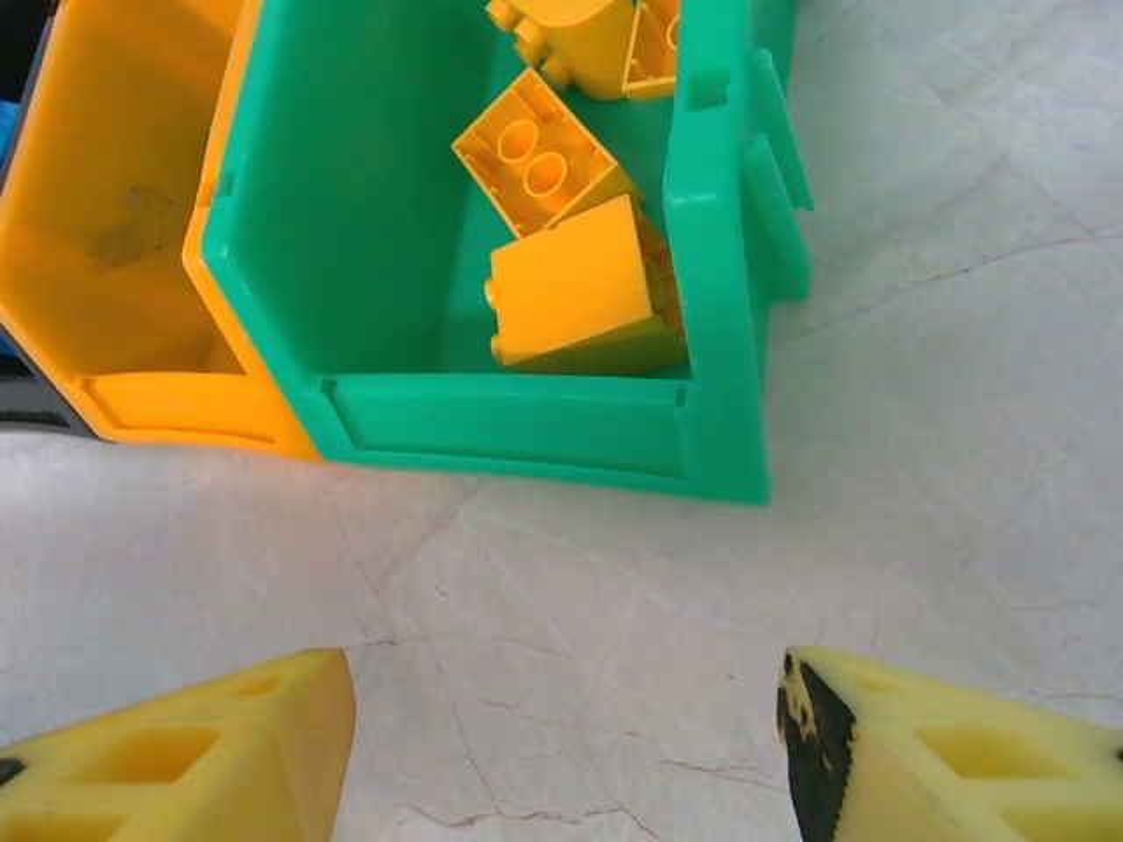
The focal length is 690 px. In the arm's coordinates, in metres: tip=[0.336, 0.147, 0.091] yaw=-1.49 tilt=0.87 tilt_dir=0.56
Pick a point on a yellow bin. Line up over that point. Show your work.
Yellow bin: at (146, 349)
Spot straight below the gripper: (726, 658)
Gap right in the image ≈ -0.201 m
Gap up in the image ≈ 0.108 m
Image right, in the arm's axes = (cos(yaw), sin(yaw)) = (cos(-1.49), sin(-1.49)) = (0.081, -0.997)
Image up, in the arm's axes = (-sin(yaw), cos(yaw)) = (0.997, 0.081)
Move = gap right × image right + gap up × image up = -0.201 × (0.081, -0.997) + 0.108 × (0.997, 0.081) = (0.091, 0.209) m
Target = tip + move = (0.336, 0.147) + (0.091, 0.209) = (0.427, 0.356) m
Length of the move = √(0.091² + 0.209²) = 0.228 m
Lined up to begin with (within 0.02 m)? 0.228 ≥ 0.02, so no
